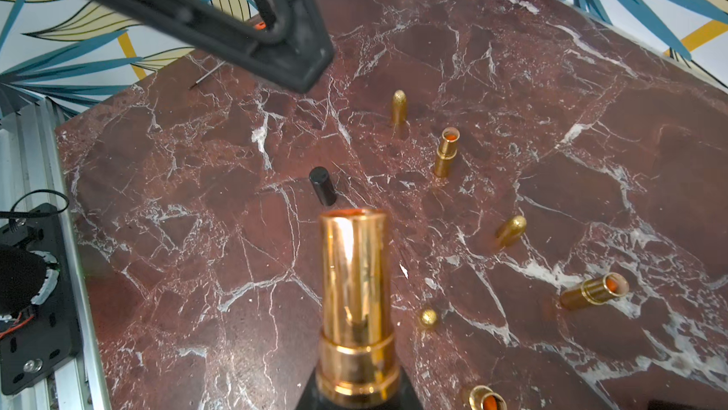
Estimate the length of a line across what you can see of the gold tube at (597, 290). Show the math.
True size ≈ 5.6 cm
Edge pixels: (560, 302), (626, 281)
Apparent size = √((626 − 560)² + (302 − 281)²) = 69 px
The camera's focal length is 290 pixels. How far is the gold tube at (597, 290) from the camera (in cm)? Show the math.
Distance = focal length × true size ÷ apparent size = 290 × 5.6 ÷ 69 = 23.5 cm
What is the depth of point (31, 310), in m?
0.30
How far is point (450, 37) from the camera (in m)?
0.41
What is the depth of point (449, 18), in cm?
42.8
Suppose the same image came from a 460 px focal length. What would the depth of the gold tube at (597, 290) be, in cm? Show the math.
Distance = focal length × true size ÷ apparent size = 460 × 5.6 ÷ 69 = 37.3 cm
